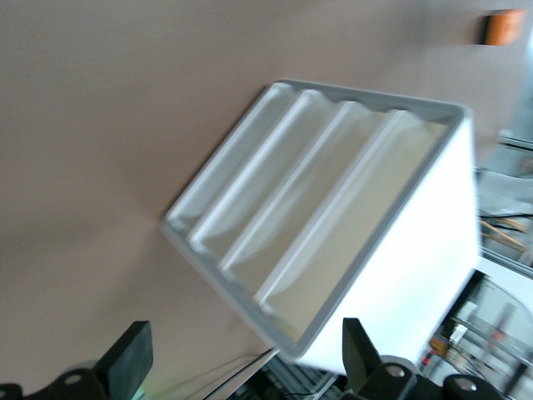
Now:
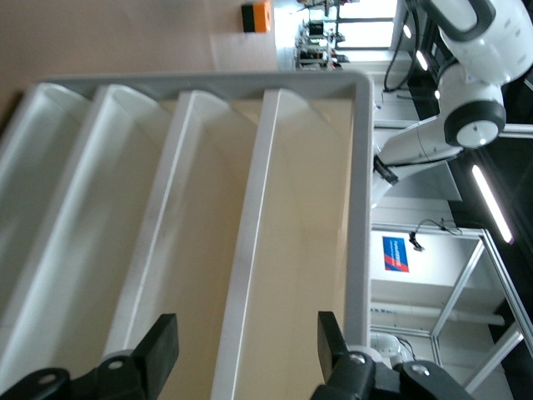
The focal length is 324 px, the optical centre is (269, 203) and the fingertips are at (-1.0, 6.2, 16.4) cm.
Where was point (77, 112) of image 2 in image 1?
[289, 101]
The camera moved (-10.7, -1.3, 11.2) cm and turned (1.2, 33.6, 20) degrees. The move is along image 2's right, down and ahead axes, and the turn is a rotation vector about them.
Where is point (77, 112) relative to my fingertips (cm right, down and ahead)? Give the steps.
Match in image 1: (289, 101)
Lens distortion: small, but the parallax is too slight for a reliable depth
Depth by eye ≈ 27.1 cm
Right of the camera ≈ -16.3 cm
Down from the camera ≈ -7.8 cm
From the fingertips = (right, down, depth) - fingertips = (-16.3, -7.8, 27.1) - (-1.0, 6.2, 16.4) = (-15.3, -14.0, 10.7) cm
Between the fingers? no
